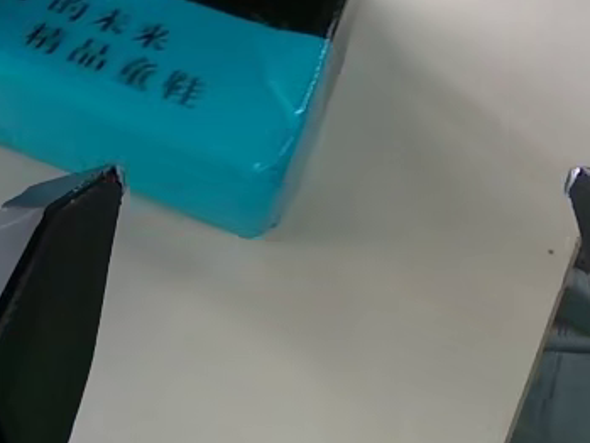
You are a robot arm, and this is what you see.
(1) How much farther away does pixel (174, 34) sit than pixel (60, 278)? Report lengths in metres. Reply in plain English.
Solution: The depth gap between pixel (60, 278) and the farther pixel (174, 34) is 0.081 meters.
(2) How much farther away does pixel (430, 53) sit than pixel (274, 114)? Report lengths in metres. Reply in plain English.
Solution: The depth gap between pixel (274, 114) and the farther pixel (430, 53) is 0.088 meters.
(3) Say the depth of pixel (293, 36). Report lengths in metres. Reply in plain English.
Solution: Pixel (293, 36) lies at roughly 0.161 meters from the camera.
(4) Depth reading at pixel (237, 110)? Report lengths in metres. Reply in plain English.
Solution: The depth of pixel (237, 110) is 0.154 meters.
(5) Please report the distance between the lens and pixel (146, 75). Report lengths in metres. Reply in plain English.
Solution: The camera is separated from pixel (146, 75) by 0.155 meters.
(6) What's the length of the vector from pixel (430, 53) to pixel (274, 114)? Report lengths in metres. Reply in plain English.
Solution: Going straight from pixel (430, 53) to pixel (274, 114) covers 0.110 meters.
